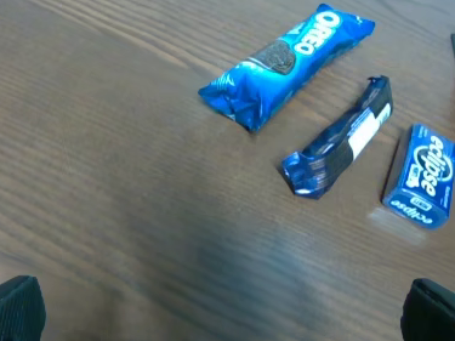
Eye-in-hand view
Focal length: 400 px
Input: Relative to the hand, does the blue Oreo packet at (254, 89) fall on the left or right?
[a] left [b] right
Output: b
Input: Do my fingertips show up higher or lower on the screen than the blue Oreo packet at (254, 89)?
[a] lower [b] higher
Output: a
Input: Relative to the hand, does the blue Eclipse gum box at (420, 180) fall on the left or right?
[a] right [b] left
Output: a
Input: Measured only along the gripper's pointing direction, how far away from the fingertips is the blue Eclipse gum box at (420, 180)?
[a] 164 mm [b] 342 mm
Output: a
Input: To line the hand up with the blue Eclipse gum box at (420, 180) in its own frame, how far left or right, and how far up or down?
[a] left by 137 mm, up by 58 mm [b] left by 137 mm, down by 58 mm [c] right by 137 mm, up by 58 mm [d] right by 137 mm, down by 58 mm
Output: d
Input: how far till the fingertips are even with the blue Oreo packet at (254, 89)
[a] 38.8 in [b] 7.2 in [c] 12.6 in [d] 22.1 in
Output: b
